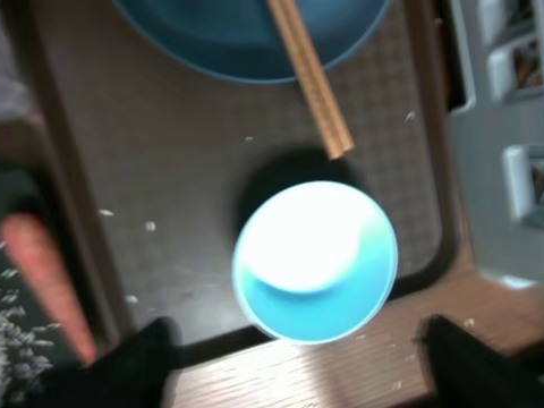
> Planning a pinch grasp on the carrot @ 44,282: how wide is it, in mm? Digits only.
26
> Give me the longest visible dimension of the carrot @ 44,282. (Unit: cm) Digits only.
10.9
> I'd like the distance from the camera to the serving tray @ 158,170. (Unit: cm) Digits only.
27.5
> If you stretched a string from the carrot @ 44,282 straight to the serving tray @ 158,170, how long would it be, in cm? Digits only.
10.7
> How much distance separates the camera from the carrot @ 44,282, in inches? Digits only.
9.7
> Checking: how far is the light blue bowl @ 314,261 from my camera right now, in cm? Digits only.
31.0
